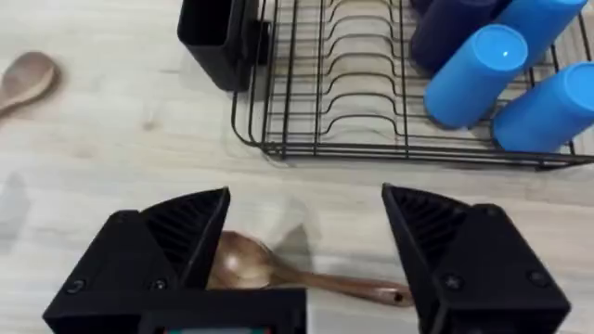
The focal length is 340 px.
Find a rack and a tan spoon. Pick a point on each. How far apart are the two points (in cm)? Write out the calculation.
Rack: at (329, 105), depth ≈ 44.2 cm
Tan spoon: at (32, 73), depth ≈ 47.1 cm
Gap across the image ≈ 41.3 cm
Depth gap = 47.1 − 44.2 = 2.9 cm
Straight-line distance = √(gap across the image² + depth gap²) = √(41.3² + 2.9²) = 41.4 cm
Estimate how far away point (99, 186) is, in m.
0.427
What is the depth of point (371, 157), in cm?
41.1
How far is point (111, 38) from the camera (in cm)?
49.4
